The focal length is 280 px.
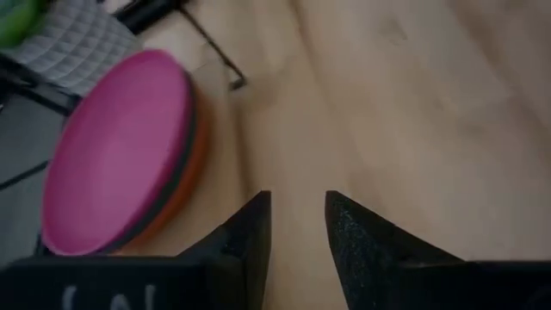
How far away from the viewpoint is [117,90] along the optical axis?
0.926 ft

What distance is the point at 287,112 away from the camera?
0.929 feet

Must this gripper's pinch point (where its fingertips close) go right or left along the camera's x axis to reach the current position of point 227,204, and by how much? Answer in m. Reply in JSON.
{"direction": "left", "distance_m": 0.048}

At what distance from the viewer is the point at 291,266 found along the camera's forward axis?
0.730ft

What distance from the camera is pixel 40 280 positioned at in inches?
1.35

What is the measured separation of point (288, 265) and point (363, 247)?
165mm

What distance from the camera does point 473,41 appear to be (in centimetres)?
23.2

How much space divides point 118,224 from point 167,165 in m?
0.05

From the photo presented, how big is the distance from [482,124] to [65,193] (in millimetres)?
370

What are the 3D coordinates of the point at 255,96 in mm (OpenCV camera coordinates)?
(-25, -68, 310)

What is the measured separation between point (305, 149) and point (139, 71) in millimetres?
175

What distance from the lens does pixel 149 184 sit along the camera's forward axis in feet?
0.66

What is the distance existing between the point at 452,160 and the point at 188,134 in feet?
0.65

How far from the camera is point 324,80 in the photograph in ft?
0.92

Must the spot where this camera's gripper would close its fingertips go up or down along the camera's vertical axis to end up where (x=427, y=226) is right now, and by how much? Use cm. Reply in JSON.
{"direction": "down", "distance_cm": 3.0}

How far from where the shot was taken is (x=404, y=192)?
0.21 metres

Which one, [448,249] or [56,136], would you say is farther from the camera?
[56,136]

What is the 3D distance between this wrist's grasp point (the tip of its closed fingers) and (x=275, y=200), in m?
0.14

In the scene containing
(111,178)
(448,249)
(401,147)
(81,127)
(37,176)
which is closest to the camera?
(448,249)

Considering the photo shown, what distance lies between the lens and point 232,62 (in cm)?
34.6

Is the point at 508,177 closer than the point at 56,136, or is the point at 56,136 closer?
the point at 508,177

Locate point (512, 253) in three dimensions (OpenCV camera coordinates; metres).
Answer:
(0.146, 0.060, 0.171)

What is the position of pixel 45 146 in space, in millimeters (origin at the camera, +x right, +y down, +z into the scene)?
(-1830, -85, 2170)

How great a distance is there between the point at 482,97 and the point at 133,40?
1.542 feet

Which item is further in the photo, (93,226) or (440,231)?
(93,226)

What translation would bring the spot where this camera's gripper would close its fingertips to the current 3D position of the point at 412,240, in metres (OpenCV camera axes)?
(0.022, 0.001, -0.043)

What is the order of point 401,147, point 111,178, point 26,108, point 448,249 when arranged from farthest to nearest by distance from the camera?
1. point 26,108
2. point 111,178
3. point 401,147
4. point 448,249
